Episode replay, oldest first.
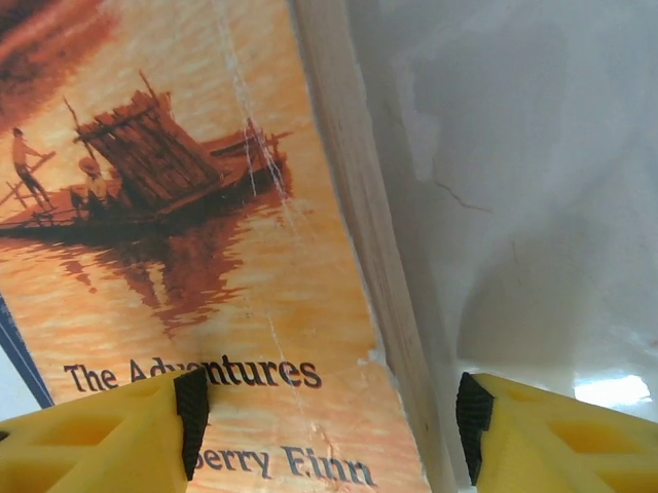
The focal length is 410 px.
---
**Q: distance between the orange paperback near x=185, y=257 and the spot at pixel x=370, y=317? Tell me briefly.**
4.0 centimeters or so.

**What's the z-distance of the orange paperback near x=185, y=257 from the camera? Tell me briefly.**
8.4 centimeters from the camera.

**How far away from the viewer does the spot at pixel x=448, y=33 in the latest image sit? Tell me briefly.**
About 8.1 centimeters from the camera.

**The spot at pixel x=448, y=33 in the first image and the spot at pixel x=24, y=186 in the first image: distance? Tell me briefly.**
Just about 9.9 centimeters.

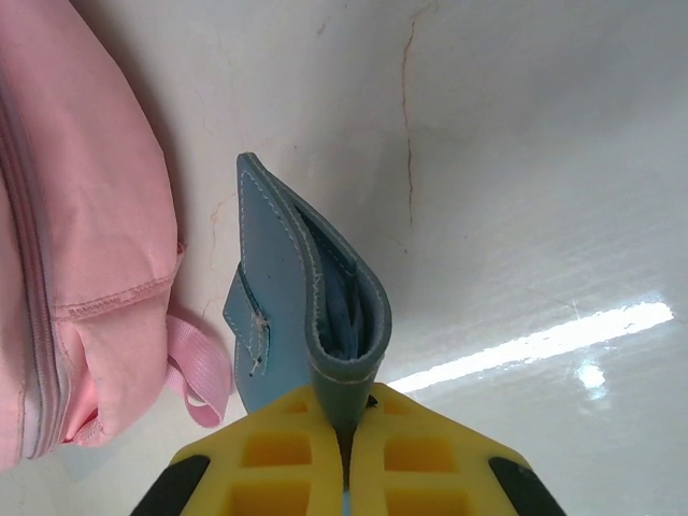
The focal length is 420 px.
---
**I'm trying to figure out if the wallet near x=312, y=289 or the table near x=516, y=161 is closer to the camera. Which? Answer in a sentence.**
The wallet sits closer.

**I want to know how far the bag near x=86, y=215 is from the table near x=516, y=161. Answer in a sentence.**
I get 17.3 centimeters.

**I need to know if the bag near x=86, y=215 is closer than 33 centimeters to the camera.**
yes

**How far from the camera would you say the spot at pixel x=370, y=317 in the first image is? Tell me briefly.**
Roughly 7.4 centimeters.

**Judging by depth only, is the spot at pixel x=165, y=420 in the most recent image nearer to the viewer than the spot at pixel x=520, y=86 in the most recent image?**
no

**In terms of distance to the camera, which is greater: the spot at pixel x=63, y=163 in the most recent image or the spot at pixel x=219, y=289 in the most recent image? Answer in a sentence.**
It would be the spot at pixel x=219, y=289 in the most recent image.

